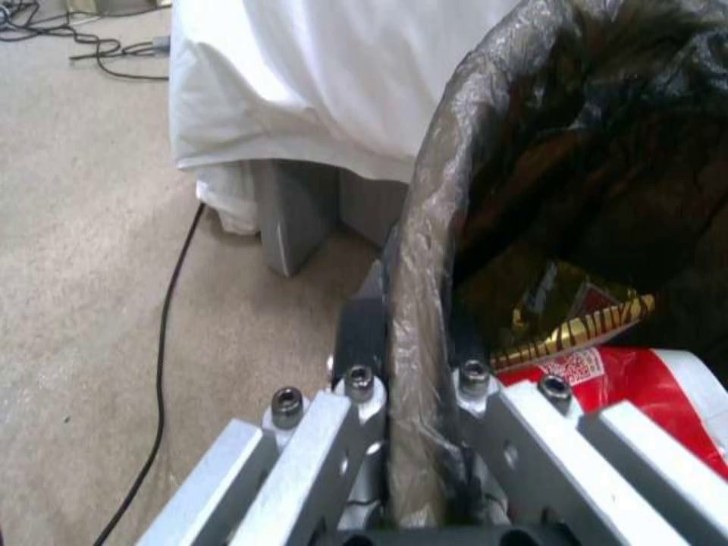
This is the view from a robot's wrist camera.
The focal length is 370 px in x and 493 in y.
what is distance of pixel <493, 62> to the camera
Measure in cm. around 12.5 centimetres
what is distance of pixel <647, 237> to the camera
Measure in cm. around 17.4 centimetres
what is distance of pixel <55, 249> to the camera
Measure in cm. around 55.5 centimetres
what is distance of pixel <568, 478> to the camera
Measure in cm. around 6.8 centimetres
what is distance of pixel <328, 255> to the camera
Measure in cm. around 53.6 centimetres
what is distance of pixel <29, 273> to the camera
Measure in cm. around 52.4 centimetres
